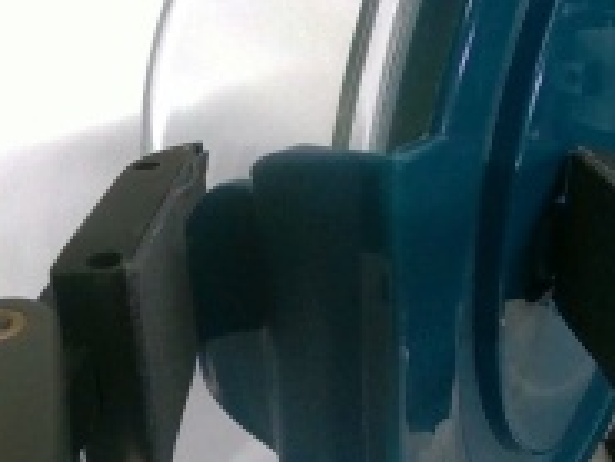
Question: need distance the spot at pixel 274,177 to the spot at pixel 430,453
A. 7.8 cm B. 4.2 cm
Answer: B. 4.2 cm

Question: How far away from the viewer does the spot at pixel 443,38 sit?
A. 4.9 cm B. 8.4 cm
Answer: B. 8.4 cm

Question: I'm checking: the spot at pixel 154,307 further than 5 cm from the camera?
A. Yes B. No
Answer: A. Yes

